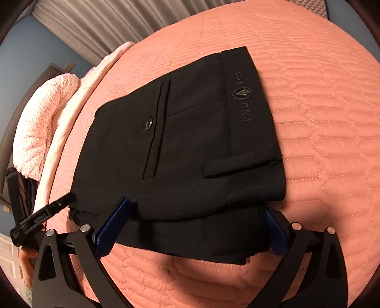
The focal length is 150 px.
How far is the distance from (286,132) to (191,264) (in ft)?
0.419

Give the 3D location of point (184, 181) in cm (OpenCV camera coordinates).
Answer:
(-0.4, 2.1, 10.9)

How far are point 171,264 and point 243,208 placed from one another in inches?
2.90

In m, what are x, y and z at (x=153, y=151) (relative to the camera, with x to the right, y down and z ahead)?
(-0.035, -0.001, 0.139)

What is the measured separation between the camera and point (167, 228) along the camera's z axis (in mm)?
104

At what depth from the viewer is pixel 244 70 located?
0.404ft

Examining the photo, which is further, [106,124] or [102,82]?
[102,82]

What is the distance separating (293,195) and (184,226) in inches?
3.20

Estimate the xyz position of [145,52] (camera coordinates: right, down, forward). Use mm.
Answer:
(-163, -372, 426)

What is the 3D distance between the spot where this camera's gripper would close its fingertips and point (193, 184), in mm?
30

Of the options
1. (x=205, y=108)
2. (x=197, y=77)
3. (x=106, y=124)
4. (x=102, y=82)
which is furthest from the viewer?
(x=102, y=82)

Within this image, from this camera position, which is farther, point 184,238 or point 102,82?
point 102,82

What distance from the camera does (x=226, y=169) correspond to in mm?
94

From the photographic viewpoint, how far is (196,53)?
0.225m

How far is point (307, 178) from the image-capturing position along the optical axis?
0.078 meters

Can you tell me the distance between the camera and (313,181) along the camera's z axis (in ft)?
0.244

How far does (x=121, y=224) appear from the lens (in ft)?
0.287

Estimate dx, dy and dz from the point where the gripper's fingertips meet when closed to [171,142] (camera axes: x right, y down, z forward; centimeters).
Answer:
(-1.8, -4.6, 0.5)

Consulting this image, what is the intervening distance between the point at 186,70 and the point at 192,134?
97mm

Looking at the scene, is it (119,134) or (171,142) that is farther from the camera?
(119,134)

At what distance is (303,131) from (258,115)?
43 millimetres

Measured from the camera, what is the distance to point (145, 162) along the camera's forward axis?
0.140 m

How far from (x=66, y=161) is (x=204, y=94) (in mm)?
448

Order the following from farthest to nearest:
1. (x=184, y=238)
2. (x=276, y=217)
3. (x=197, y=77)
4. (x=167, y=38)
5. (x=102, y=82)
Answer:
1. (x=102, y=82)
2. (x=167, y=38)
3. (x=197, y=77)
4. (x=184, y=238)
5. (x=276, y=217)

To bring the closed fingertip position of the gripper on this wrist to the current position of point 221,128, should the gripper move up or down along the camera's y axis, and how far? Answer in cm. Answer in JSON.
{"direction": "up", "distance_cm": 5.7}

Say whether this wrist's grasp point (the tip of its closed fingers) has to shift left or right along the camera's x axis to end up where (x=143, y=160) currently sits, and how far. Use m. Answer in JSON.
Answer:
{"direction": "left", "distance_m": 0.048}

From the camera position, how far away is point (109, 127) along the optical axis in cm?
21.5
